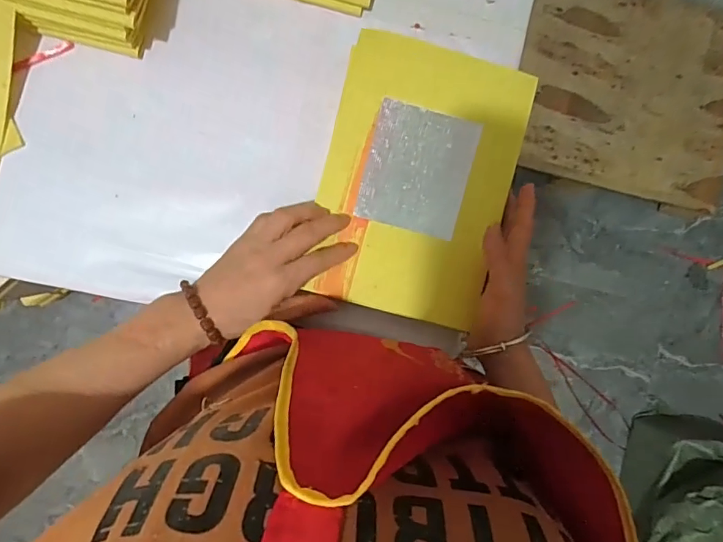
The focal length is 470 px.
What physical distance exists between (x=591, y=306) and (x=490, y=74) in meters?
1.12

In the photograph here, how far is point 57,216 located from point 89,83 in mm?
121

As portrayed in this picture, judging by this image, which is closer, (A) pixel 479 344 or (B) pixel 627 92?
(A) pixel 479 344

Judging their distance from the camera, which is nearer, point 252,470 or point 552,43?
point 252,470

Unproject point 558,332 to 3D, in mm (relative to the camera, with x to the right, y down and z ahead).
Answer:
(570, 178, 1370)

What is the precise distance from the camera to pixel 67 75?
419mm

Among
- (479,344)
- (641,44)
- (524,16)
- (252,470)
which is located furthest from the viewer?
(641,44)

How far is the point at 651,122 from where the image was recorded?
128.3cm

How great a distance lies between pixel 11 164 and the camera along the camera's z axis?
1.359 feet

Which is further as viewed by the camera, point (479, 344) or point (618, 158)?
point (618, 158)

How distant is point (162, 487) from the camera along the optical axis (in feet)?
0.57

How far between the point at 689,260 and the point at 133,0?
1.57 meters

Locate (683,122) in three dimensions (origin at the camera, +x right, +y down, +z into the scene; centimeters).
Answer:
(87.6, -40.5, 129.0)

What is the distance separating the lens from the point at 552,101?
1.28 meters

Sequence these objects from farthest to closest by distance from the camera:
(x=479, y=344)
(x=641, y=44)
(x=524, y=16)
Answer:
(x=641, y=44)
(x=524, y=16)
(x=479, y=344)

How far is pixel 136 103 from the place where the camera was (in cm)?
42.9

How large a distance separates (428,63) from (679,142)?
1201 mm

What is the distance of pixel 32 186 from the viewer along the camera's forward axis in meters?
0.41

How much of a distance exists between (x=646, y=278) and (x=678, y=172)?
310mm

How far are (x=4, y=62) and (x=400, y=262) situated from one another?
0.37 metres

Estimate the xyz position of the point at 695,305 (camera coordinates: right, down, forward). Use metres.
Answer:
(0.999, 0.103, 1.419)

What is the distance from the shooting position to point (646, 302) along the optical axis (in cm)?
140.0

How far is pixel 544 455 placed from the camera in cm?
27.4
